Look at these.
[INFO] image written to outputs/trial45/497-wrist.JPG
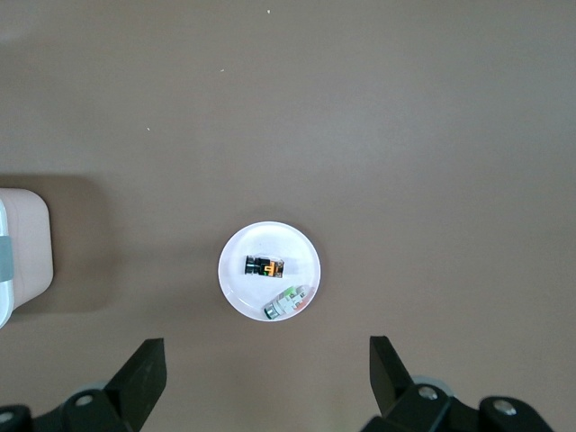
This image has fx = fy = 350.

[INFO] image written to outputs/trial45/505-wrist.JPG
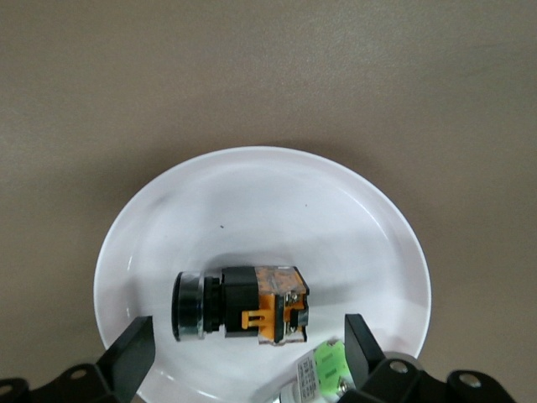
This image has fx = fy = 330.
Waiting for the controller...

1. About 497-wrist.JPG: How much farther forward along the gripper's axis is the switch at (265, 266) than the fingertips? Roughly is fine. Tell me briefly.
Something like 44 cm.
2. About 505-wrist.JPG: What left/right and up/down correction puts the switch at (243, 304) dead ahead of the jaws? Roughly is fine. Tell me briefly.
0 cm to the left and 1 cm up, roughly.
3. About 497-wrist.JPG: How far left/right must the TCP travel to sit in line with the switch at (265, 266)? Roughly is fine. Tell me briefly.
Best guess: 3 cm to the left.
